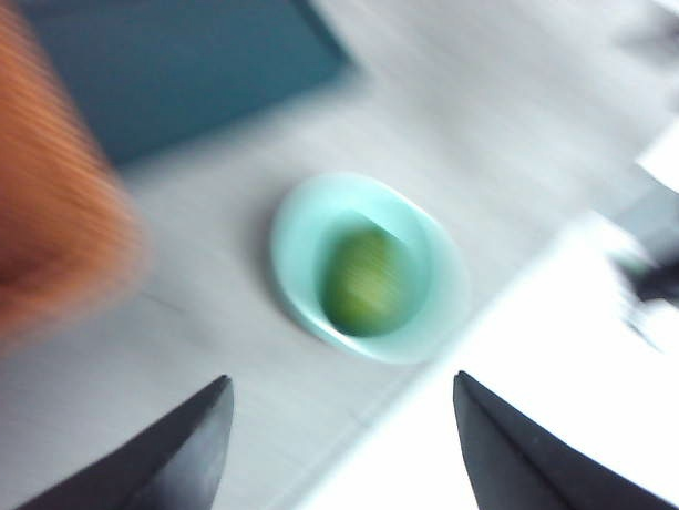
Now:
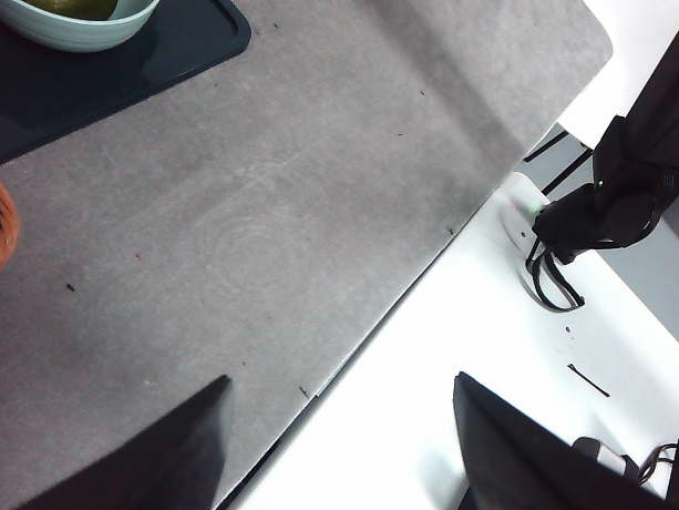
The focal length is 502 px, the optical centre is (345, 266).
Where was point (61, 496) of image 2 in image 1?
on the gripper
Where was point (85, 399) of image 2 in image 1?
hidden
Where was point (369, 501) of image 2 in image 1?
out of view
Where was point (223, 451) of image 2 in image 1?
on the gripper
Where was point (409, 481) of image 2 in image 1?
out of view
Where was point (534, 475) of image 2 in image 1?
on the gripper
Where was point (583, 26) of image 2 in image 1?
out of view
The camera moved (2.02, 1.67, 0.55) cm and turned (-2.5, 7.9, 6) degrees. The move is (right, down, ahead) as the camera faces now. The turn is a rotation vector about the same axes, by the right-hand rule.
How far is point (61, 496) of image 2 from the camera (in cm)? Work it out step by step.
Match in image 1: it moves with the camera, so can't triangulate
Depth ≈ 7.3 cm
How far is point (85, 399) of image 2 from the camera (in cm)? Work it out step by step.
Match in image 1: hidden, so can't triangulate
Depth ≈ 28.0 cm
